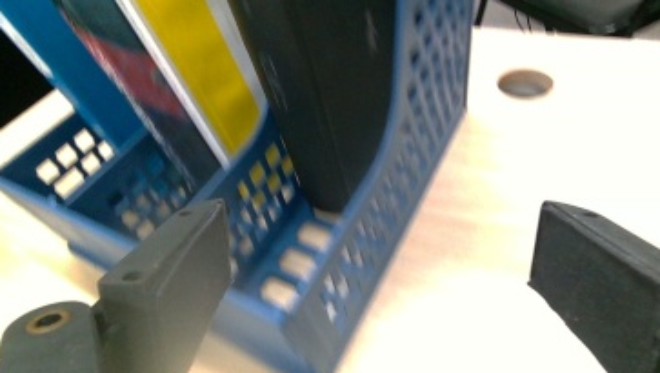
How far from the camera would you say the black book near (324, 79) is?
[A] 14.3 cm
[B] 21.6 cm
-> B
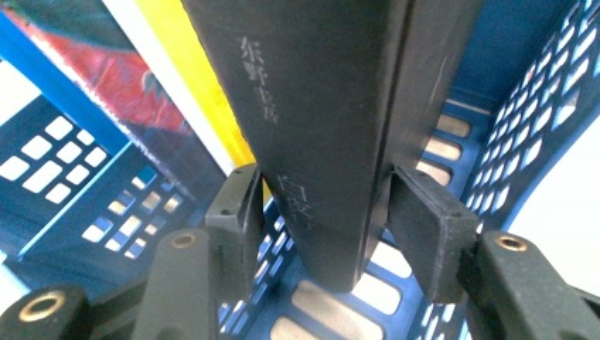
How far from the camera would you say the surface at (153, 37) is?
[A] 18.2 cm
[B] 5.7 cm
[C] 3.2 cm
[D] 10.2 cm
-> D
